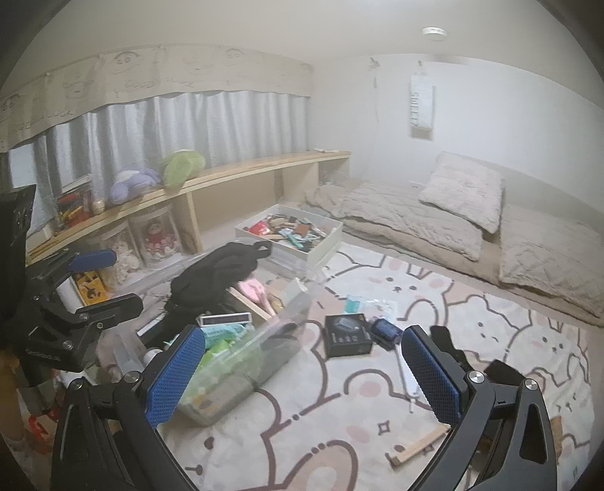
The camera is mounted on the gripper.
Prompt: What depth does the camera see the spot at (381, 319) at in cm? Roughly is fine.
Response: Approx. 54 centimetres

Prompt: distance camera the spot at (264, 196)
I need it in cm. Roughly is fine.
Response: Approx. 126 centimetres

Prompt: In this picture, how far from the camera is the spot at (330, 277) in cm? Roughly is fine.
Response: Approx. 77 centimetres

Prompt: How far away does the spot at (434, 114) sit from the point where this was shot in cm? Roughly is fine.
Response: Approx. 89 centimetres

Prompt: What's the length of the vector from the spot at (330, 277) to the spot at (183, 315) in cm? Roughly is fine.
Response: Approx. 49 centimetres

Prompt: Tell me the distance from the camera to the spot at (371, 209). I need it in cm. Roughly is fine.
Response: Approx. 93 centimetres

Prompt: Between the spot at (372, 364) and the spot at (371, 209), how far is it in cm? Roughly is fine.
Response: Approx. 66 centimetres

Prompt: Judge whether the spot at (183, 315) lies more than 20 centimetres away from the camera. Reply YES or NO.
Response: YES

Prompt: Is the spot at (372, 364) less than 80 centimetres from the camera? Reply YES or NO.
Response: YES

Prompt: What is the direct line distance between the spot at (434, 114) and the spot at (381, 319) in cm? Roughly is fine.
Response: Approx. 108 centimetres

